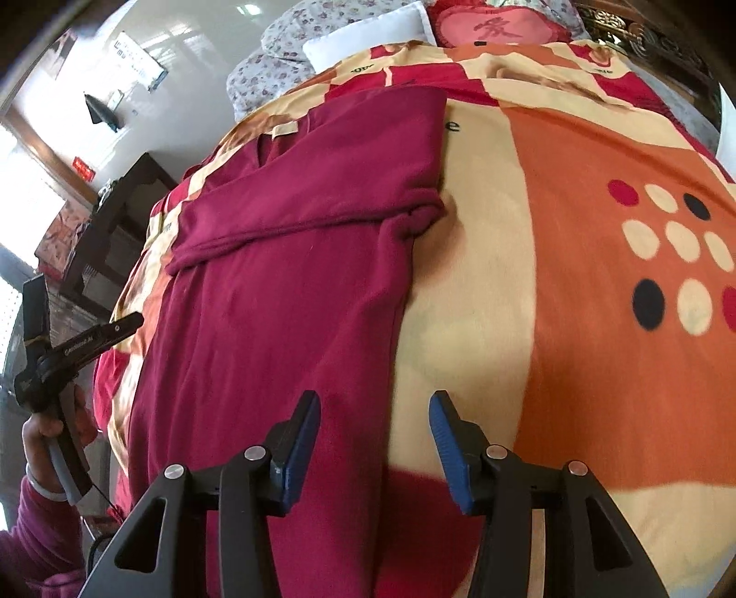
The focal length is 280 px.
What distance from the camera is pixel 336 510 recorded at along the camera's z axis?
0.376ft

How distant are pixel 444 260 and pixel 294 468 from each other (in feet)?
0.471

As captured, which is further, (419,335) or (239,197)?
(239,197)

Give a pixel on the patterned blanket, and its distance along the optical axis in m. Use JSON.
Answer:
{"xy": [574, 229], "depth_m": 0.149}

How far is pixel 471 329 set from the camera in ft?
0.477

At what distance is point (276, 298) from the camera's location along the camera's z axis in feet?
0.689

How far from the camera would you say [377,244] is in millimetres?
177

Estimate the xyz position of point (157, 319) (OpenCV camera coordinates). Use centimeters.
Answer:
(-30.7, -1.0, 32.5)

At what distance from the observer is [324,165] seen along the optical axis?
0.763 feet

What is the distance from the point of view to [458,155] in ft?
0.651

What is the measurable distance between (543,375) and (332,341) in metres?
0.122

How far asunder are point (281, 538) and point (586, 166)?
34.3 cm

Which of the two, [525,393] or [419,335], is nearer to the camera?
[525,393]

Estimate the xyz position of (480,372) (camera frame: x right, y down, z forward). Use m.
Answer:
(0.055, 0.023, 0.134)

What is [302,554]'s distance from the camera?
0.109 metres

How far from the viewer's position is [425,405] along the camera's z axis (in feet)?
0.441

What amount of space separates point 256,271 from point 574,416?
0.848 feet

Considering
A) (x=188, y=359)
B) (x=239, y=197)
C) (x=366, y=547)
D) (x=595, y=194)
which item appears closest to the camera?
(x=366, y=547)
